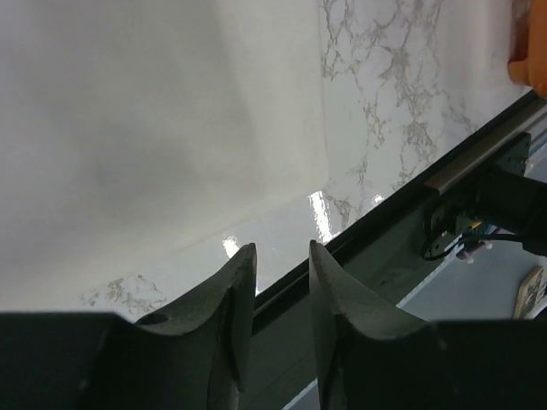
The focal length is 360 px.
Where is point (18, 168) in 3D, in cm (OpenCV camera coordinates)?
(-11.3, -1.6, 15.9)

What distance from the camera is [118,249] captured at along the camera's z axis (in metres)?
0.20

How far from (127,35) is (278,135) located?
10.2cm

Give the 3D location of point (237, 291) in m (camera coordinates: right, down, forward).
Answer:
(-0.010, 0.023, 0.096)

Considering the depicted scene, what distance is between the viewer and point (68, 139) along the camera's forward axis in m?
0.17

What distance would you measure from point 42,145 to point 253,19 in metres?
0.12

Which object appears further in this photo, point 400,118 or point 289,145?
point 400,118

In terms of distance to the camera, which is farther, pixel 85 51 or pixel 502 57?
pixel 502 57

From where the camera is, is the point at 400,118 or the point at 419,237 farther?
the point at 419,237

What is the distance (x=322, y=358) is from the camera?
106 mm

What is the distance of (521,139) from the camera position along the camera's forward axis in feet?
1.38

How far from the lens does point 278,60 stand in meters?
0.21

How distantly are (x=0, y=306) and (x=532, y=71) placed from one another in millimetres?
455

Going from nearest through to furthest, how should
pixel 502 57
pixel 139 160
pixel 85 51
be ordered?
1. pixel 85 51
2. pixel 139 160
3. pixel 502 57

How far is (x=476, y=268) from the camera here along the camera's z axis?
50.5 cm

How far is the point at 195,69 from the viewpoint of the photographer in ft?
0.61

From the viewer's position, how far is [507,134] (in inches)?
16.15

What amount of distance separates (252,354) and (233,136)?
183 millimetres

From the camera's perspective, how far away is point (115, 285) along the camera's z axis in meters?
0.21

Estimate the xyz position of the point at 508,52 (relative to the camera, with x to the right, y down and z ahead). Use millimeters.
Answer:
(238, -154, 349)

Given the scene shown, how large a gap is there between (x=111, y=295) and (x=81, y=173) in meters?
0.07

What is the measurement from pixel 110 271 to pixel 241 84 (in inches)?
5.09

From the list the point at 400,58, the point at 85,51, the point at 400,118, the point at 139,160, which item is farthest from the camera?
the point at 400,118
